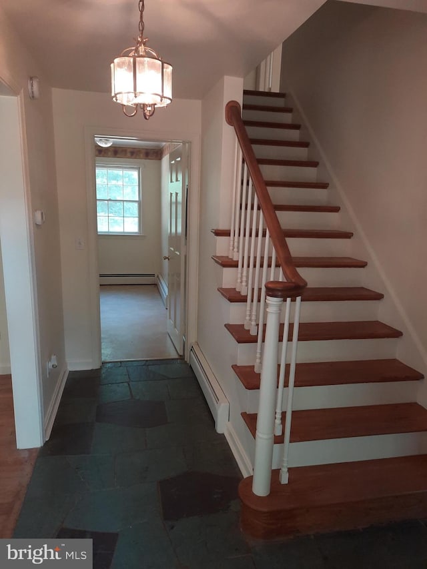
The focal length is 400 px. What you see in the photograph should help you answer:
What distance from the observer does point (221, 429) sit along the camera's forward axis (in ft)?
8.54

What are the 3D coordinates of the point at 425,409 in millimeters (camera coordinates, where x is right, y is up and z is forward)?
(1198, -709, 2287)

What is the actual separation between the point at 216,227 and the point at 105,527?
1.92 meters

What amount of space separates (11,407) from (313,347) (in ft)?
6.94

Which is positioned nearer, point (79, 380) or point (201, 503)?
point (201, 503)

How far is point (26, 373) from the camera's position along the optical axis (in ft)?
7.64

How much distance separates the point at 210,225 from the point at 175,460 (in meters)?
1.67

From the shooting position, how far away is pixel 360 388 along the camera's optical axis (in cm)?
228

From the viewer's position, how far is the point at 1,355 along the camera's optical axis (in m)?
3.37

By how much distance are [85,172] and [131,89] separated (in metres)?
1.84

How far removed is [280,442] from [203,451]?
25.3 inches

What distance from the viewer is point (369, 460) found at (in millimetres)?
2150

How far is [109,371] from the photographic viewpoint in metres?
3.48

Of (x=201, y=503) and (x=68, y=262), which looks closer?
(x=201, y=503)

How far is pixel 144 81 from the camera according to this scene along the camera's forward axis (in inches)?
59.8

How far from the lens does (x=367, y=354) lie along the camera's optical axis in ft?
8.16

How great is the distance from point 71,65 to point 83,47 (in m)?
0.36

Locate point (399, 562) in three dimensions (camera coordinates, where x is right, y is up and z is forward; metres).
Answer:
(0.79, -1.19, 1.73)

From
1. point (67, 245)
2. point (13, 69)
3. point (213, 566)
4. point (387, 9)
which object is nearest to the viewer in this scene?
point (213, 566)

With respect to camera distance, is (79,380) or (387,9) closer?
(387,9)

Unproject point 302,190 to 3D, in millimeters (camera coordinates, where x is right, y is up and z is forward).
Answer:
(735, 776, 3338)

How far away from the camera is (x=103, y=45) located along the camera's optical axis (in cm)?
220

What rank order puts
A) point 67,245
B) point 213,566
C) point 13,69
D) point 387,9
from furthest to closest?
point 67,245 > point 387,9 > point 13,69 > point 213,566
